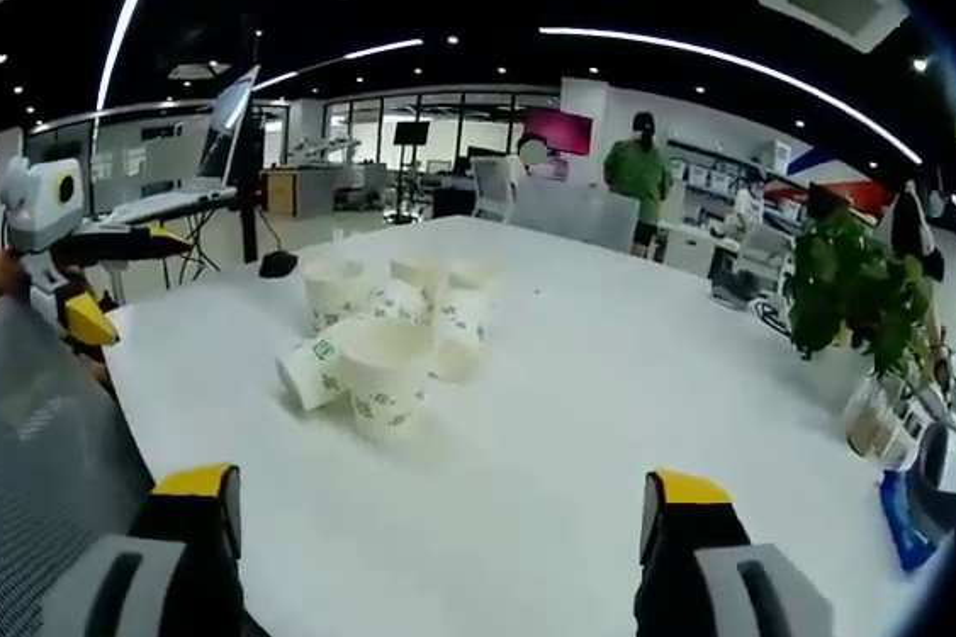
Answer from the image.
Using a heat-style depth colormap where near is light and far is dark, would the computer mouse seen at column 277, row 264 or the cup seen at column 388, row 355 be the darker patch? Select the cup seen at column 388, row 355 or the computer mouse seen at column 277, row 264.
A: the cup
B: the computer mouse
B
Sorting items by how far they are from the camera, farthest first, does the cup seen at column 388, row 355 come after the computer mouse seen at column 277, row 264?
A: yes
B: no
A
